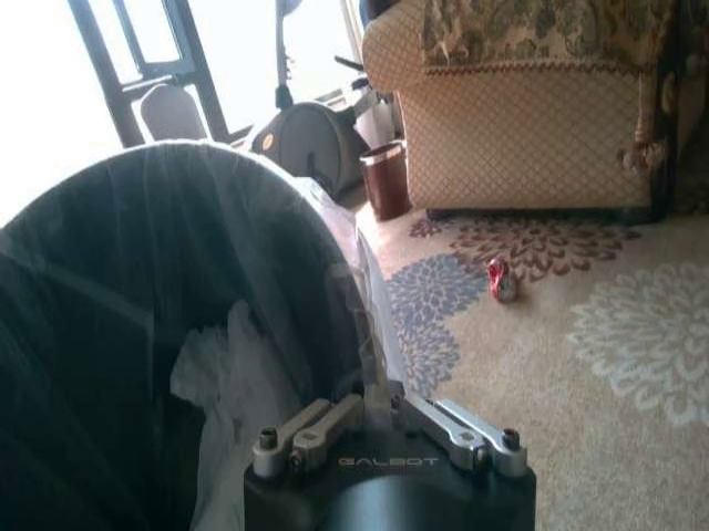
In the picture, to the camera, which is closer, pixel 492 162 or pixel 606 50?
pixel 606 50

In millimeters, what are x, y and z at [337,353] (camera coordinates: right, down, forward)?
(-11, 33, 197)

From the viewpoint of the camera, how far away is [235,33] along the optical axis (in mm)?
2855

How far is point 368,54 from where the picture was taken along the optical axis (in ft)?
4.291

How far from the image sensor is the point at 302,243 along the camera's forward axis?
0.631 ft

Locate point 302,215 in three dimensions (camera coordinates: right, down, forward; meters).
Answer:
(-0.028, -0.022, 0.187)

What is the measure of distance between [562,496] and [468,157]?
0.952 metres

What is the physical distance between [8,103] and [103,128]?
0.448 meters

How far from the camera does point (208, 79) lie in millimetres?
2700

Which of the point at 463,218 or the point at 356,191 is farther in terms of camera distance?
the point at 356,191

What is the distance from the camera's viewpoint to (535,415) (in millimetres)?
657

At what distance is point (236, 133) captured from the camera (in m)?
2.876

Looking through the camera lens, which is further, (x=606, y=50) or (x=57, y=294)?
(x=606, y=50)

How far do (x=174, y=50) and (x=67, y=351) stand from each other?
291.6cm

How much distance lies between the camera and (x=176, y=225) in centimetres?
20.9

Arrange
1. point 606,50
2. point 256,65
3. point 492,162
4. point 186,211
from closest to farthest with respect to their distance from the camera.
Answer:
1. point 186,211
2. point 606,50
3. point 492,162
4. point 256,65

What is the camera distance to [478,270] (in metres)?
1.112

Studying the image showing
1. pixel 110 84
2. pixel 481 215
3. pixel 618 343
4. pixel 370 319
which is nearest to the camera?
pixel 370 319

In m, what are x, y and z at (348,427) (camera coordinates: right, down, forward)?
(-0.004, 0.052, 0.160)

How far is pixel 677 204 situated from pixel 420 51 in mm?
830

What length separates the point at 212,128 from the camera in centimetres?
272.3

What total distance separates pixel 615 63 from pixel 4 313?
1.039 metres

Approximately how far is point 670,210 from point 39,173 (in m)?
3.062
